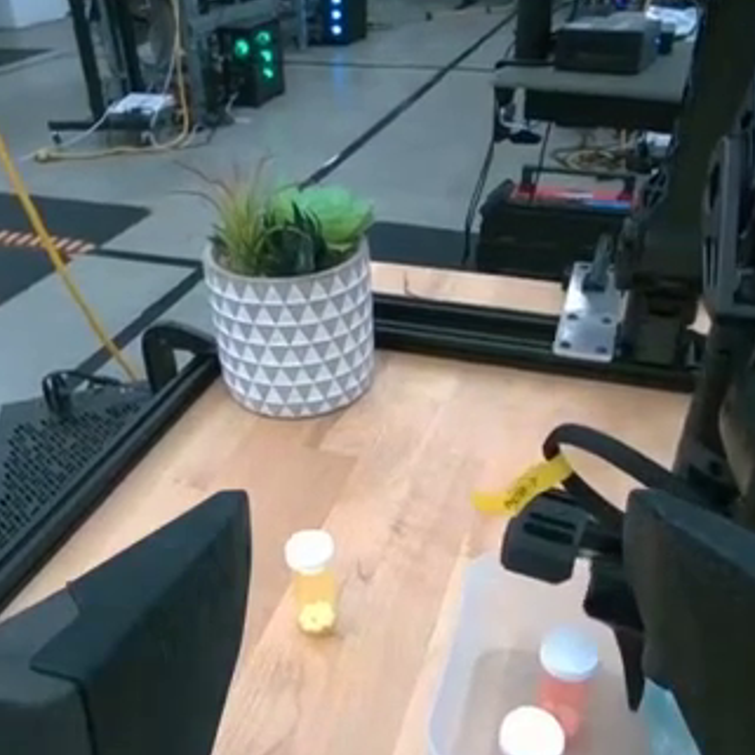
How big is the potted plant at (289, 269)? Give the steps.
True size ≈ 17.6 cm
Edge pixels: (284, 190), (300, 417)
Size in pixels = √((300 - 284)² + (417 - 190)²) = 228 px
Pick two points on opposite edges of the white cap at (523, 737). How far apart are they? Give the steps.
True size ≈ 2.6 cm
Edge pixels: (500, 729), (562, 750)
Size in pixels = √((562 - 500)² + (750 - 729)²) = 65 px
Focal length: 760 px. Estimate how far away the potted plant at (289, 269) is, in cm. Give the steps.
Depth = focal length × true size / size in pixels = 760 × 17.6 / 228 = 58.7 cm
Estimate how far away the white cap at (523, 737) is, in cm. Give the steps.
Depth = focal length × true size / size in pixels = 760 × 2.6 / 65 = 30.4 cm
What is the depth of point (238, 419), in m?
0.618
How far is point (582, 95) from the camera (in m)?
1.013
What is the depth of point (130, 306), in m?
2.634
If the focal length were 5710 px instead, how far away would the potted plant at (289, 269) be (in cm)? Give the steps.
Depth = focal length × true size / size in pixels = 5710 × 17.6 / 228 = 440.8 cm
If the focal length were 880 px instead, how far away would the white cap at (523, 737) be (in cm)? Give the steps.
Depth = focal length × true size / size in pixels = 880 × 2.6 / 65 = 35.2 cm
